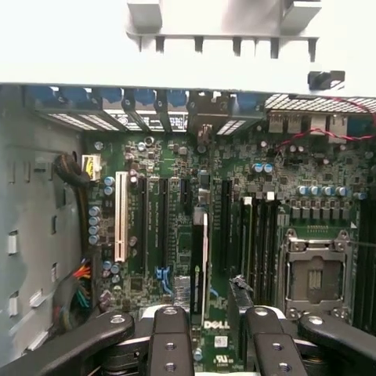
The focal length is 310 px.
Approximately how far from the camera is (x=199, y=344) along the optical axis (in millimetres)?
315

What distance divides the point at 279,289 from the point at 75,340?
0.861 ft

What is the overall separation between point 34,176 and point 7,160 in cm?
3.4

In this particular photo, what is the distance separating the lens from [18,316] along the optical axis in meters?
0.195

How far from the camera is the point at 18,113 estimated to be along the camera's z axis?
0.622 feet

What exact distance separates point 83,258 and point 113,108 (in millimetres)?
155

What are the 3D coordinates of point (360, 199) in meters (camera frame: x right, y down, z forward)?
(0.177, 0.012, 0.310)

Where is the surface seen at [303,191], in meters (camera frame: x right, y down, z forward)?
(0.114, 0.003, 0.301)

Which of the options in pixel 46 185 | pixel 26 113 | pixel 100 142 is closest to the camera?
pixel 26 113

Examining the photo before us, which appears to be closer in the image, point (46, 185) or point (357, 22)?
point (46, 185)

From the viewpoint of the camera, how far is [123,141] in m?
0.304

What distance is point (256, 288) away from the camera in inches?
12.19

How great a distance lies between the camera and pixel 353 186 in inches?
12.17

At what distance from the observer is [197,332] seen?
0.315 m

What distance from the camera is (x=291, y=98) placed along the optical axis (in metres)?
0.178

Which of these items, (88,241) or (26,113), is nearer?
(26,113)

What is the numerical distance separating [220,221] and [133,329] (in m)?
0.215
